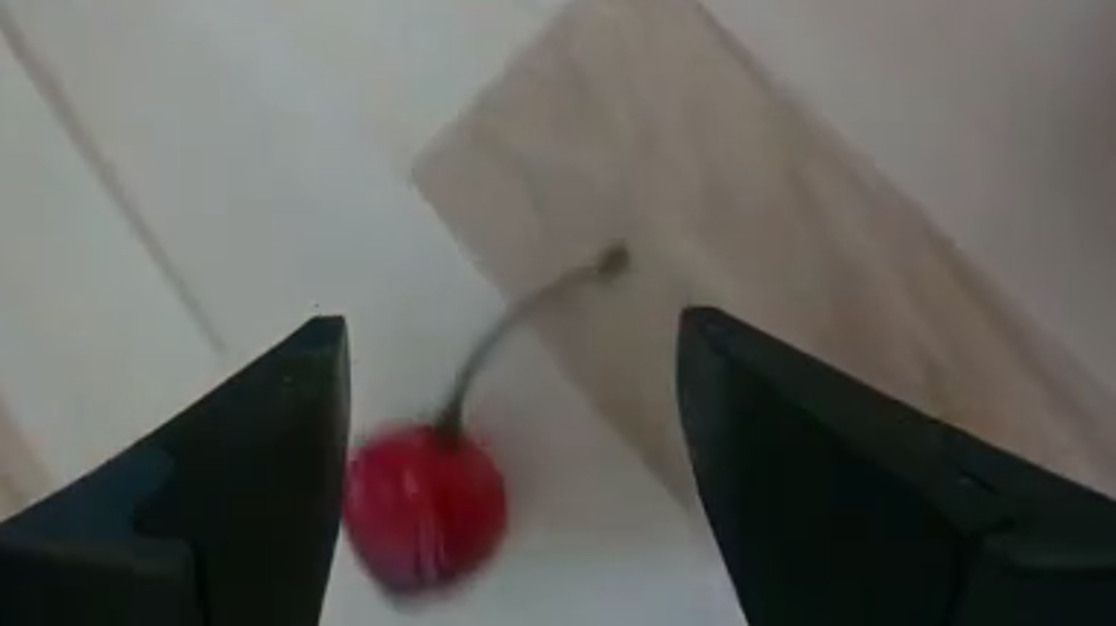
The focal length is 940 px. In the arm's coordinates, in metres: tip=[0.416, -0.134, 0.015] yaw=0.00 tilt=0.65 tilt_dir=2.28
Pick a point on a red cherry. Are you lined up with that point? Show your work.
Red cherry: at (424, 508)
Spot straight below the gripper: (560, 347)
Error right in the image ≈ -0.011 m
Error up in the image ≈ -0.018 m
Image right, in the arm's axes = (cos(yaw), sin(yaw)) = (cos(0.00), sin(0.00)) = (1.000, 0.000)
Image up, in the arm's axes = (-sin(yaw), cos(yaw)) = (0.000, 1.000)
Move = error right × image right + error up × image up = -0.011 × (1.000, 0.000) + (-0.018) × (0.000, 1.000) = (-0.011, -0.018) m
Target = tip + move = (0.416, -0.134) + (-0.011, -0.018) = (0.405, -0.152) m
Length of the move = √((-0.011)² + (-0.018)²) = 0.021 m
Lined up (within 0.02 m)? 0.021 ≥ 0.02, so no
